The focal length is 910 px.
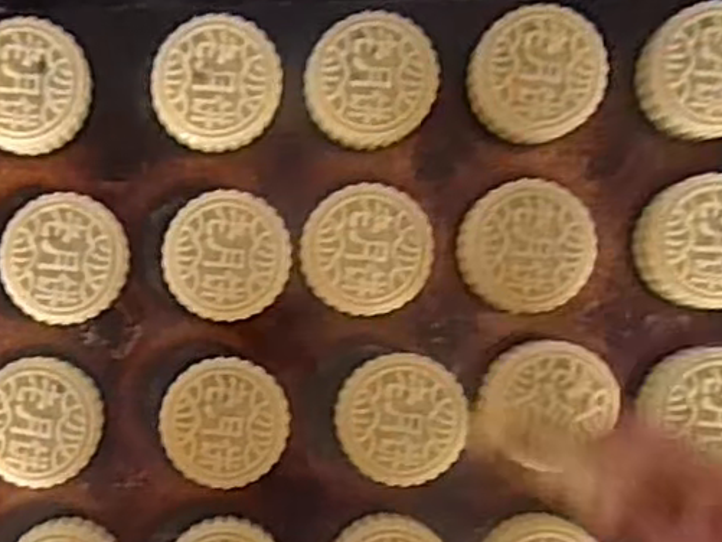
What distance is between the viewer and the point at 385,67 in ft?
1.701

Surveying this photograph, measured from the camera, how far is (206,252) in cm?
49.7

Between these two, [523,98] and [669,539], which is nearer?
[669,539]

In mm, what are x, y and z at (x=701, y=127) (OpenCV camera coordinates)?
(181, -77, 544)

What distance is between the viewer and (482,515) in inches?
20.94

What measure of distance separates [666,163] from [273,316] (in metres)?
0.243

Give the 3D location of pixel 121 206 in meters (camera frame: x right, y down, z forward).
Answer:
(-0.140, -0.038, 0.518)

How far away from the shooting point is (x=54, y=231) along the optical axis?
484 mm

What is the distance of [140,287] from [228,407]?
0.289 feet

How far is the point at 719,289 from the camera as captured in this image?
540 millimetres

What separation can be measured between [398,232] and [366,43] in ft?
0.346

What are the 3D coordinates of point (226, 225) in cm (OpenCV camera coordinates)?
(-7.5, -2.5, 50.1)

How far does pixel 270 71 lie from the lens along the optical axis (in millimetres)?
510

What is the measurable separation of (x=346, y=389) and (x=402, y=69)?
7.06 inches

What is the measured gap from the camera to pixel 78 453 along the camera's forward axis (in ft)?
1.585

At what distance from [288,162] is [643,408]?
0.246 meters

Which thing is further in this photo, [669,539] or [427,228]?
[427,228]

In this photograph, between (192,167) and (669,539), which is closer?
(669,539)

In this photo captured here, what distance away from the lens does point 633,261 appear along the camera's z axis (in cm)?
55.7

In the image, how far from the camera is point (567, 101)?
531 mm

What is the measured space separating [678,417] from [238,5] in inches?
13.34
